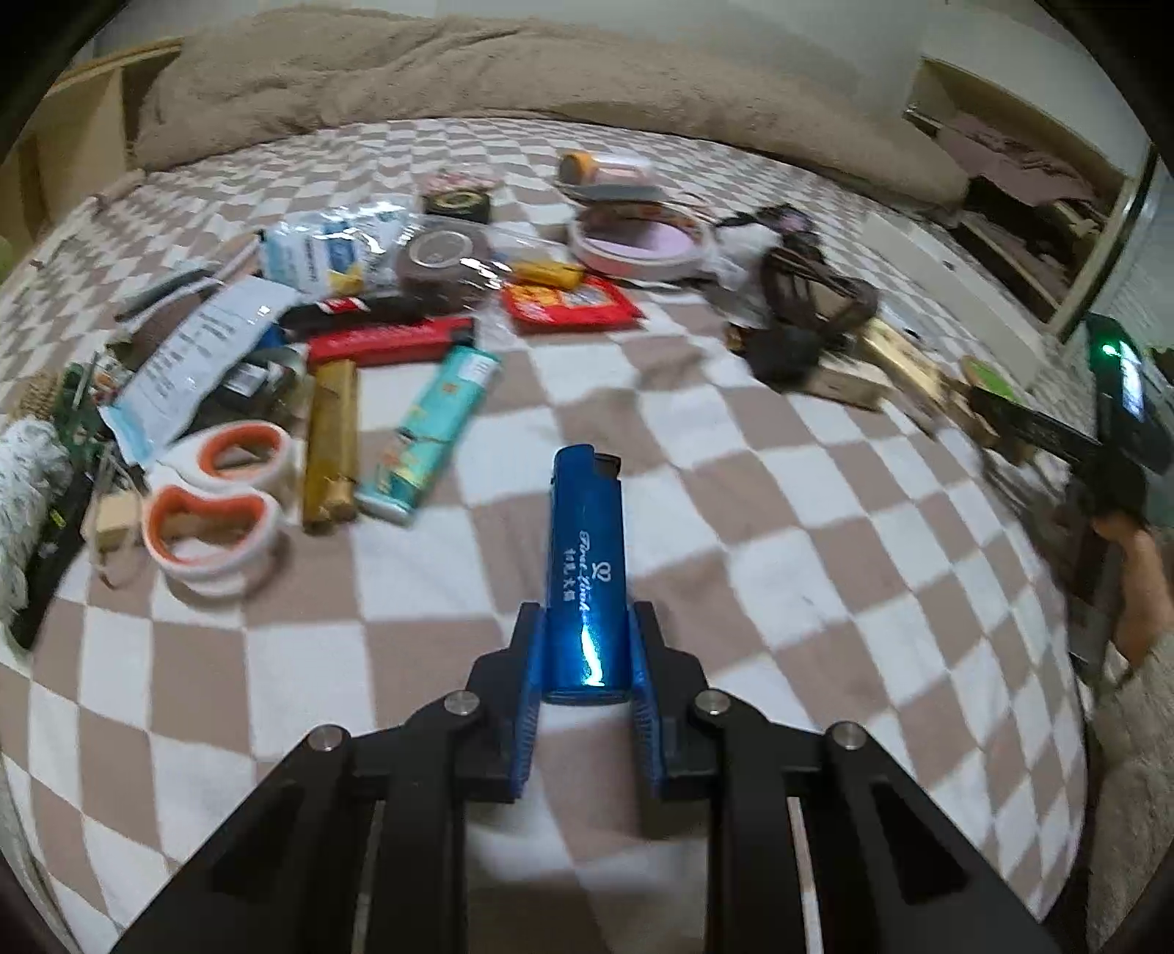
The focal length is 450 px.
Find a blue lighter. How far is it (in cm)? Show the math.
Position in the image: (588, 565)
Edge pixels: (547, 575), (626, 575)
Size in pixels = 626 - 547 = 79 px
True size ~ 2.2 cm
Distance = focal length * true size / size in pixels = 450 * 2.2 / 79 = 12.5 cm
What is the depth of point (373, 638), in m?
0.11
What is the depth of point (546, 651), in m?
0.11
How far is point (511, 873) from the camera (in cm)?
8.0
